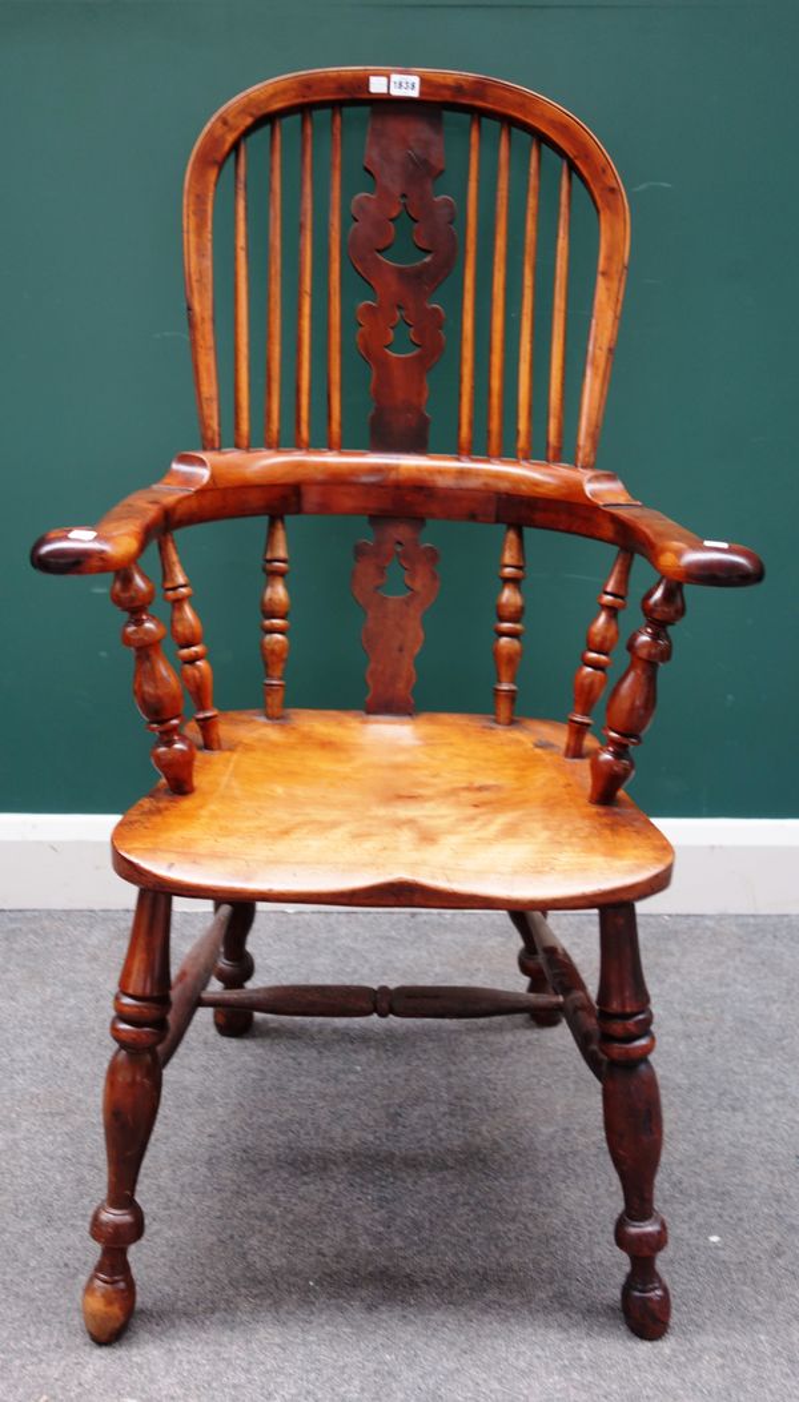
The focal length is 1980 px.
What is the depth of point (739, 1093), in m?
2.363
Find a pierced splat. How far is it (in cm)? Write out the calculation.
Position in the image: (402, 282)
Edges: (397, 450), (405, 108)
Apparent size = √((405 − 397)² + (450 − 108)²) = 342 px
True size ≈ 39.0 cm
Depth = focal length × true size / apparent size = 1980 × 39.0 / 342 = 225.8 cm
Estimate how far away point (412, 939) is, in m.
2.722
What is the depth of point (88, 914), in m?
2.763
